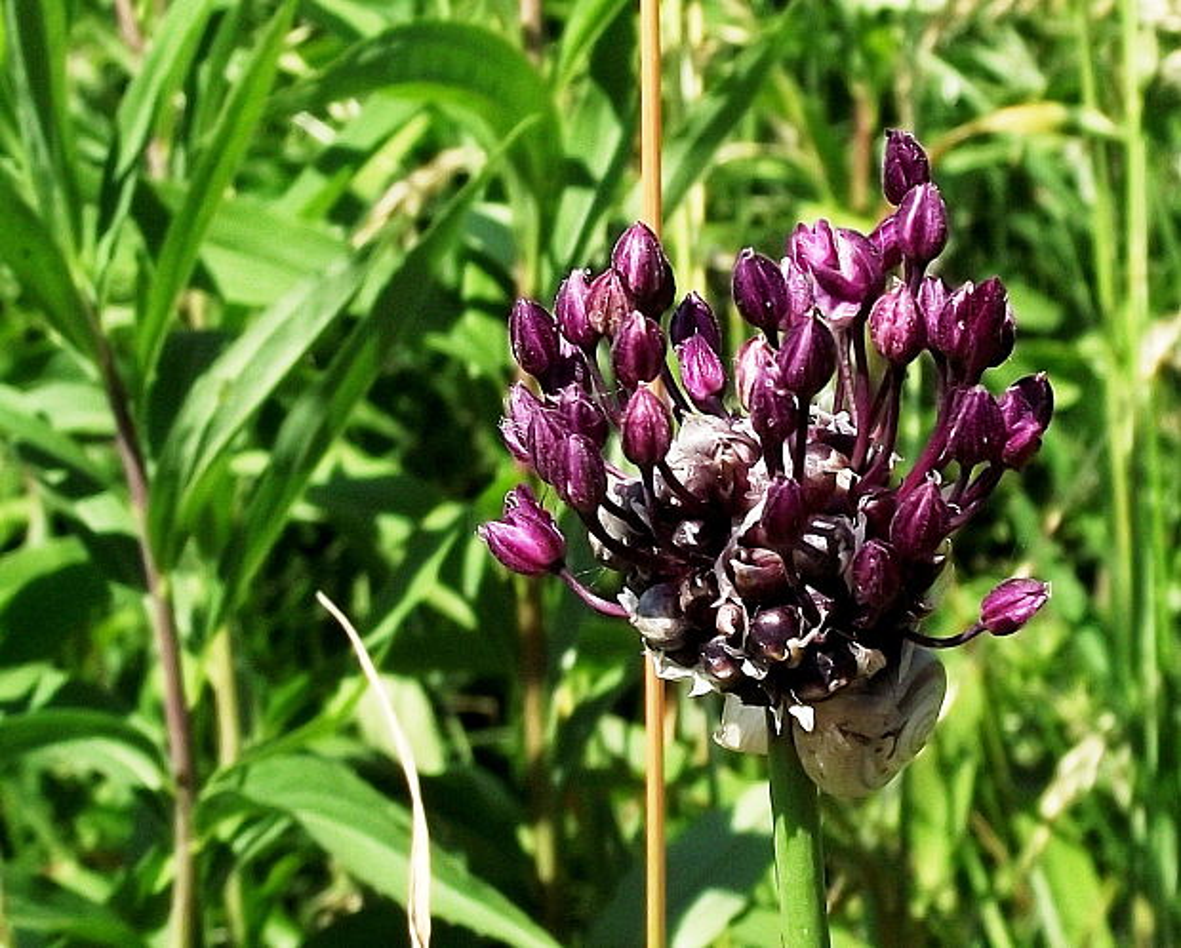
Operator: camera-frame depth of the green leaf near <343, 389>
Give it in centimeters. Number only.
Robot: 27.7
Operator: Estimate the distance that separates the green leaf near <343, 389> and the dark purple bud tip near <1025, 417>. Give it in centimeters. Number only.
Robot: 9.2
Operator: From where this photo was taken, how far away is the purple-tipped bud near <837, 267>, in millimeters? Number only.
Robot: 205
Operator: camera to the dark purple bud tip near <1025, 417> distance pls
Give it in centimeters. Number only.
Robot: 20.4
